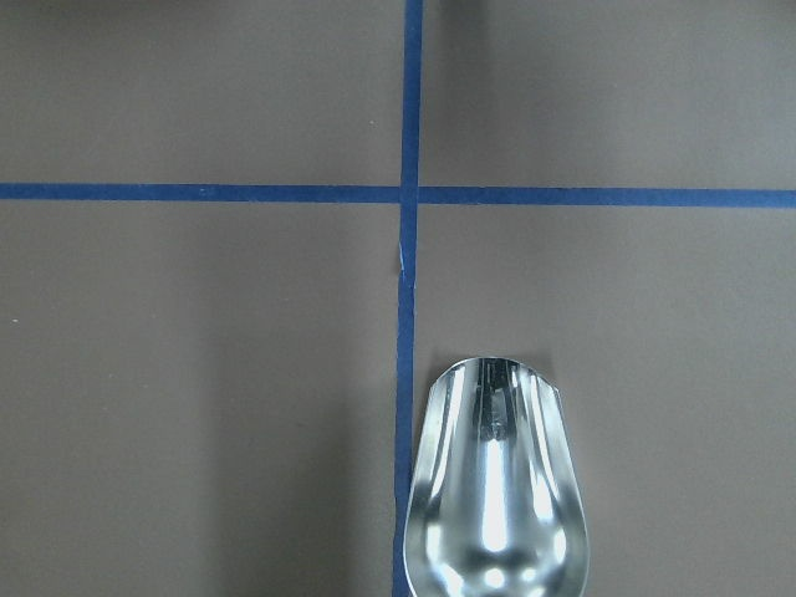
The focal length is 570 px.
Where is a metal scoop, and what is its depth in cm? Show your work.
Position in the image: (494, 491)
Edge pixels: (412, 477), (575, 477)
Size in pixels = 575 − 412 = 163 px
Physical size ≈ 9.0 cm
Distance from the camera = focal length × physical size ÷ size in pixels = 570 × 9.0 ÷ 163 = 31.5 cm
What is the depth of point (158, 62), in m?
0.339
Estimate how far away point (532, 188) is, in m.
0.330
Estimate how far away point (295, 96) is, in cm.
33.5
